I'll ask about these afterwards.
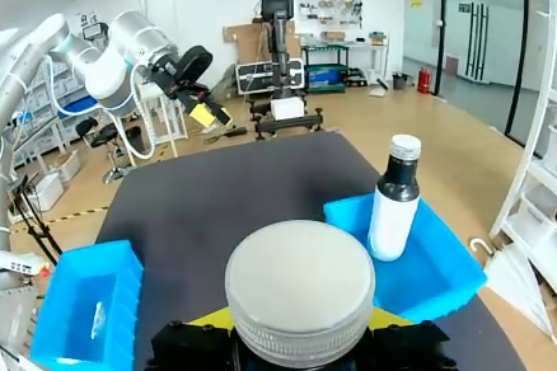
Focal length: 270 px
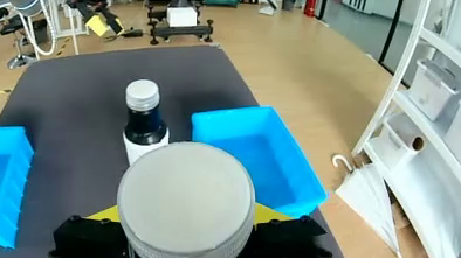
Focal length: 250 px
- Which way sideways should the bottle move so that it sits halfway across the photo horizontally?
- right
